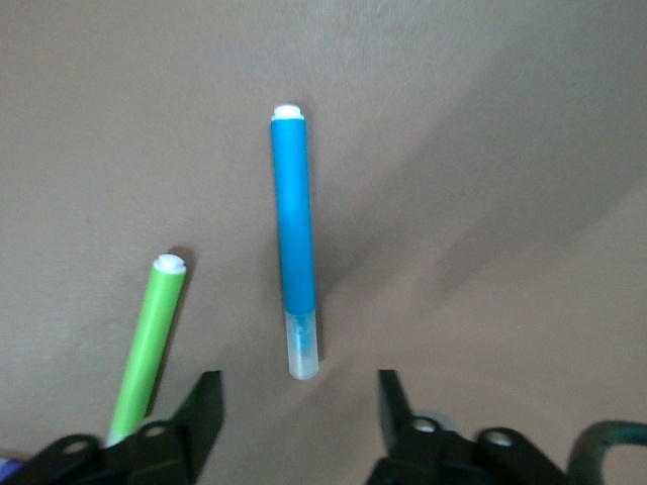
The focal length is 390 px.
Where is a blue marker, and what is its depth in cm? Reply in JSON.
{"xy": [296, 238], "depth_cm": 18.2}
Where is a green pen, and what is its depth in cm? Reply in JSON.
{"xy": [151, 338], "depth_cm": 18.6}
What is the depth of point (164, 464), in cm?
9.1
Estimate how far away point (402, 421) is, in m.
0.117
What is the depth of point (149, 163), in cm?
18.2
